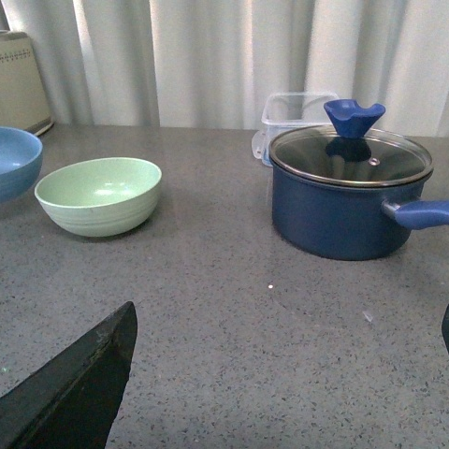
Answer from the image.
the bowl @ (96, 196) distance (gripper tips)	0.416 meters
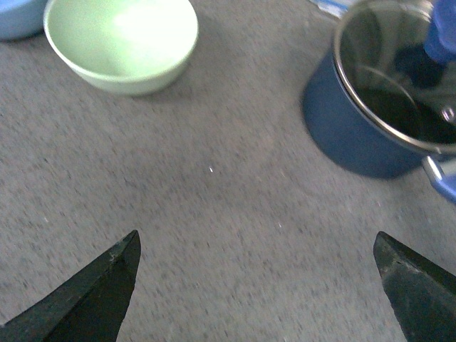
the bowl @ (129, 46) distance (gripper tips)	0.298 meters
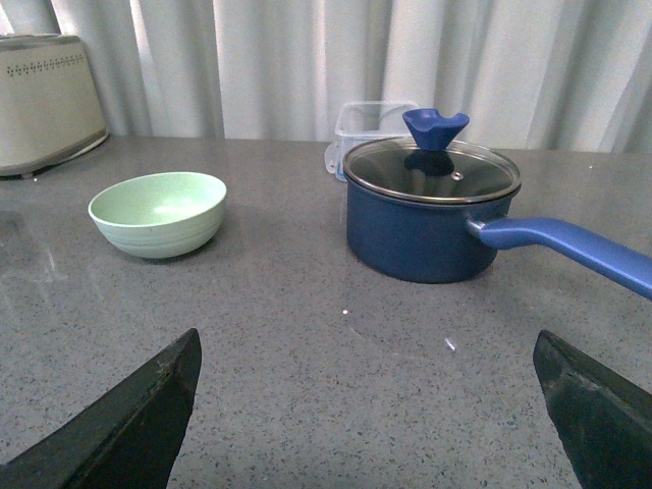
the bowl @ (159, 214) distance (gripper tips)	0.418 meters
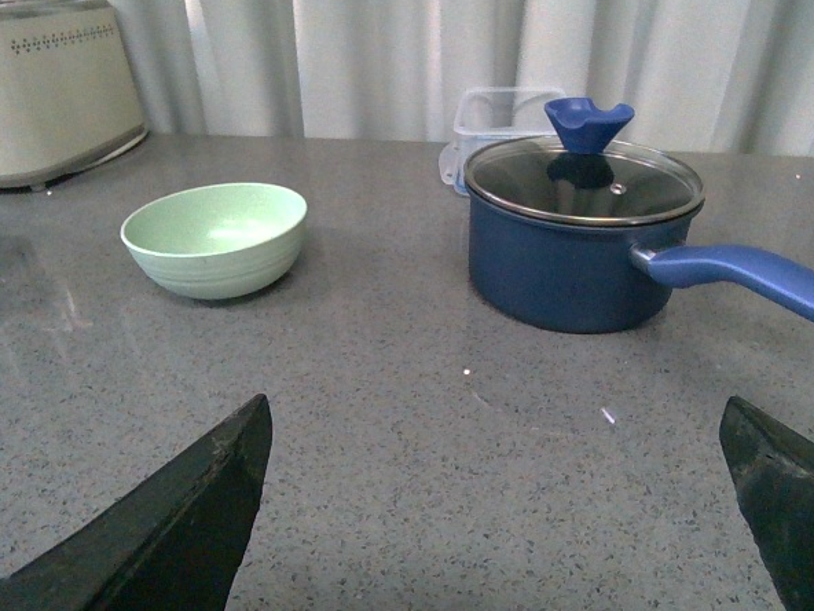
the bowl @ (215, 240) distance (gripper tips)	0.418 meters
